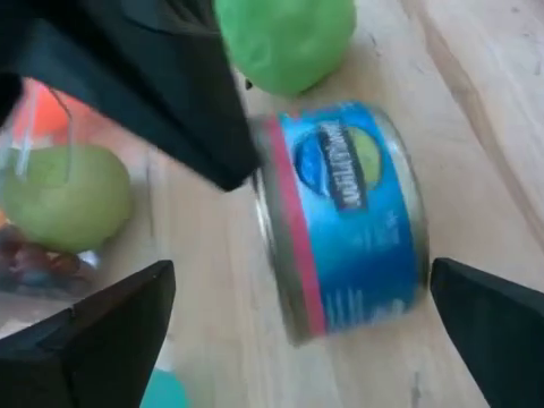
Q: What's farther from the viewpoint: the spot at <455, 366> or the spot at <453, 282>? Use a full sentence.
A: From the camera's viewpoint, the farther of the spot at <455, 366> and the spot at <453, 282> is the spot at <455, 366>.
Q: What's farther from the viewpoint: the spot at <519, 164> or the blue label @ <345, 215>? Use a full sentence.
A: From the camera's viewpoint, the farther of the spot at <519, 164> and the blue label @ <345, 215> is the spot at <519, 164>.
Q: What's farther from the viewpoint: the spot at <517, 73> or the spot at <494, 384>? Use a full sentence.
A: From the camera's viewpoint, the farther of the spot at <517, 73> and the spot at <494, 384> is the spot at <517, 73>.
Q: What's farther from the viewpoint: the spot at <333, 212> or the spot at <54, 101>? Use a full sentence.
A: From the camera's viewpoint, the farther of the spot at <333, 212> and the spot at <54, 101> is the spot at <54, 101>.
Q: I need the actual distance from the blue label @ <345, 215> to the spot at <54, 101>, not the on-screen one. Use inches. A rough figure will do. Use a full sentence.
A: The blue label @ <345, 215> and the spot at <54, 101> are 12 inches apart.
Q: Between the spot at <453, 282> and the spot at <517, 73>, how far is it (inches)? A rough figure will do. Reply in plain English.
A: Straight-line distance, the spot at <517, 73> to the spot at <453, 282>: 5 inches.
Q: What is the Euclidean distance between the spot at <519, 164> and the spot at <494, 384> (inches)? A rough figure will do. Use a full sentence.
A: The straight-line distance between the spot at <519, 164> and the spot at <494, 384> is 4 inches.
